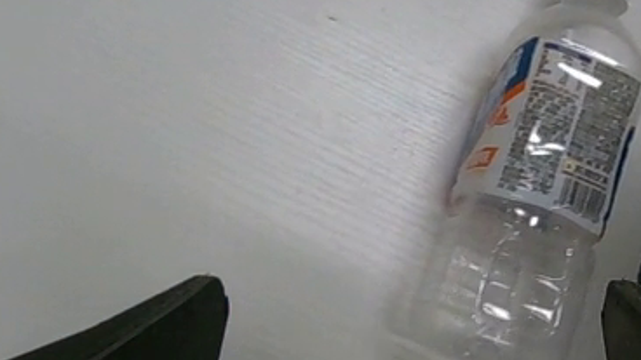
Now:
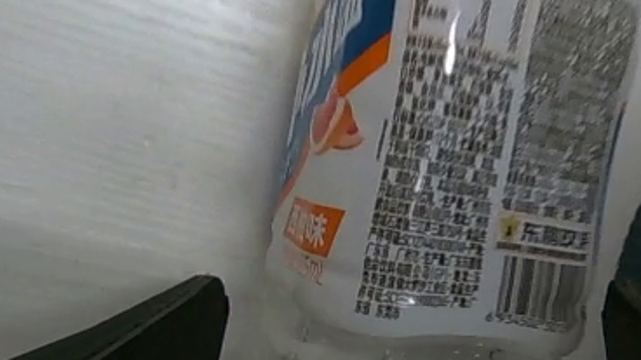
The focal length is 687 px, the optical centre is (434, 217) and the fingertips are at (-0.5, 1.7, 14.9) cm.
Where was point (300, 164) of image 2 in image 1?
[479, 134]
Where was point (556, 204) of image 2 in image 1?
[592, 160]
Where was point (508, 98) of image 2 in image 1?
[574, 110]
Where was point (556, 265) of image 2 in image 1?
[589, 187]
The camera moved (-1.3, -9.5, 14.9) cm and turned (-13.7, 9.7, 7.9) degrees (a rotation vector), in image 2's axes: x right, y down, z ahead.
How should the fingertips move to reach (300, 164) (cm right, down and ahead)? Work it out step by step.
Match in image 1: (479, 134)
Lens distortion: small
Corrected for the turn = (479, 134) rotated by (13.7, -9.7, -7.9) degrees = (337, -39)
Shift in y = -39 − 164 = -203 px
Pixels from centre = -39 − 217 = -256 px
Depth = (focal length × move down − pixels from centre × move ahead) / shift = (687 × (-9.5) − (-256) × 14.9) / (-203) = (-6526.5 − (-3814.4)) / (-203) = -2712.1 / (-203) = 13.4 cm
Right of the camera = (x − centre x) × depth / focal length = (300 − 434) × 13.4 / 687 = -2.6 cm
Down from the camera = (y − centre y) × depth / focal length = (164 − 217) × 13.4 / 687 = -1.0 cm
Offset = (right, down, depth) − fingertips = (-2.6, -1.0, 13.4) − (-0.5, 1.7, 14.9) = (-2.1, -2.7, -1.5) cm
Would the fingertips close on that exact spot? no
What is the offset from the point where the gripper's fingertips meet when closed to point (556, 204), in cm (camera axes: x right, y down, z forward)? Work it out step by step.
Match in image 1: (592, 160)
Lens distortion: small
Corrected for the turn = (592, 160) rotated by (13.7, -9.7, -7.9) degrees = (457, -23)
Shift in y = -23 − 204 = -227 px
Pixels from centre = -23 − 217 = -240 px
Depth = (focal length × move down − pixels from centre × move ahead) / shift = (687 × (-9.5) − (-240) × 14.9) / (-227) = (-6526.5 − (-3576)) / (-227) = -2950.5 / (-227) = 13.0 cm
Right of the camera = (x − centre x) × depth / focal length = (556 − 434) × 13.0 / 687 = 2.3 cm
Down from the camera = (y − centre y) × depth / focal length = (204 − 217) × 13.0 / 687 = -0.2 cm
Offset = (right, down, depth) − fingertips = (2.3, -0.2, 13.0) − (-0.5, 1.7, 14.9) = (2.8, -1.9, -1.9) cm
Would the fingertips close on that exact spot? no
